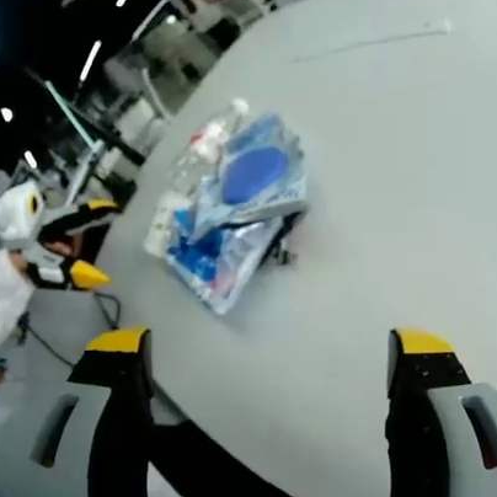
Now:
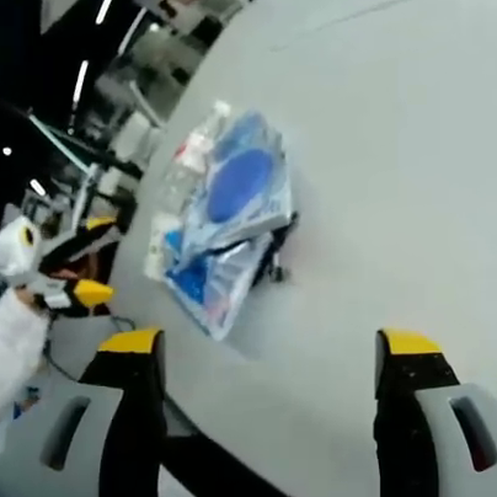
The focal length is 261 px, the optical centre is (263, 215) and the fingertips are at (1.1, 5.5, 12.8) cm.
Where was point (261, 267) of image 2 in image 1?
[269, 249]
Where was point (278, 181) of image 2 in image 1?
[295, 174]
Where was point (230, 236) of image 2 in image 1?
[247, 215]
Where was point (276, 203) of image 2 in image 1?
[294, 191]
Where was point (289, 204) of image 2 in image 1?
[304, 195]
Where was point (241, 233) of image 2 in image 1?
[257, 213]
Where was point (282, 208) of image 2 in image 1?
[300, 195]
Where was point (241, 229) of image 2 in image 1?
[258, 209]
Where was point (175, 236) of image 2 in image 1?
[184, 214]
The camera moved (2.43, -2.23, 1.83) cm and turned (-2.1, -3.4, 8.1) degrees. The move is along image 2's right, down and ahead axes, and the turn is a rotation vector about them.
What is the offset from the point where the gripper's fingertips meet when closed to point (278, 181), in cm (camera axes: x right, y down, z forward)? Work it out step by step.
In image 1: (295, 174)
Lens distortion: small
Without the rotation = (295, 174) rotated by (2.1, 3.4, -8.1) degrees = (304, 158)
Shift in x = 304 − 278 = 26 px
Pixels from centre = 304 − 263 = 41 px
Depth = (focal length × move right − pixels from centre × move ahead) / shift = (261 × 2.43 − 41 × 1.83) / 26 = (634.23 − 75.03) / 26 = 559.2 / 26 = 21.5 cm
Right of the camera = (x − centre x) × depth / focal length = (278 − 263) × 21.5 / 261 = 1.2 cm
Down from the camera = (y − centre y) × depth / focal length = (181 − 215) × 21.5 / 261 = -2.8 cm
From the fingertips = (right, down, depth) − fingertips = (1.2, -2.8, 21.5) − (1.1, 5.5, 12.8) = (0.1, -8.3, 8.7) cm
Would the fingertips close on that exact spot? no
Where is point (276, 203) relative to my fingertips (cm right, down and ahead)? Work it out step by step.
In image 1: (294, 191)
Lens distortion: small
Without the rotation = (294, 191) rotated by (2.1, 3.4, -8.1) degrees = (306, 176)
Shift in x = 306 − 276 = 30 px
Pixels from centre = 306 − 263 = 43 px
Depth = (focal length × move right − pixels from centre × move ahead) / shift = (261 × 2.43 − 43 × 1.83) / 30 = (634.23 − 78.69) / 30 = 555.54 / 30 = 18.5 cm
Right of the camera = (x − centre x) × depth / focal length = (276 − 263) × 18.5 / 261 = 0.9 cm
Down from the camera = (y − centre y) × depth / focal length = (203 − 215) × 18.5 / 261 = -0.9 cm
From the fingertips = (right, down, depth) − fingertips = (0.9, -0.9, 18.5) − (1.1, 5.5, 12.8) = (-0.2, -6.4, 5.7) cm
Would the fingertips close on that exact spot? no
